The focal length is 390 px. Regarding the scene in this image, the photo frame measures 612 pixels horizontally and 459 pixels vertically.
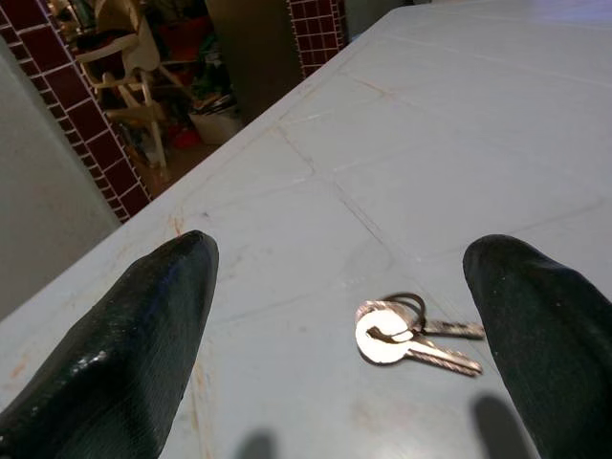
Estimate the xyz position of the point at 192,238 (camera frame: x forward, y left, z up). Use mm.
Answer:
(92, 27, -3)

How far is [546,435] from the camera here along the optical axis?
0.071m

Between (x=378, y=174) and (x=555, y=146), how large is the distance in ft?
0.380

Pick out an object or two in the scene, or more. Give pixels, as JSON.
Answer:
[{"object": "ring", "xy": [407, 336]}]

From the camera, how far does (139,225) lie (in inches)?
11.55

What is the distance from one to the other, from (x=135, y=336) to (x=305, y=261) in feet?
0.525

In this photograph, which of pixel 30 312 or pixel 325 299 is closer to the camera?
pixel 325 299

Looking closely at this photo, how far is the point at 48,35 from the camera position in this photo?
52.8 cm

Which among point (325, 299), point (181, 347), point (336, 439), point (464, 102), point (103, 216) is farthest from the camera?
point (103, 216)

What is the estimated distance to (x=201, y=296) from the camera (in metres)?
0.089

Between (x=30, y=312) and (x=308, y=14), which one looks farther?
(x=308, y=14)

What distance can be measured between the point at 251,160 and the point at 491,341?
10.91 inches

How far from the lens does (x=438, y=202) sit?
0.236m

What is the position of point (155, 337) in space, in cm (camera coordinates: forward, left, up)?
(6.5, 2.6, -1.8)

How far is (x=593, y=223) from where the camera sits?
0.634ft

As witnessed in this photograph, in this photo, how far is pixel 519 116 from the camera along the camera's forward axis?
11.68 inches

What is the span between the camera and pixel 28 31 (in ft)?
1.668
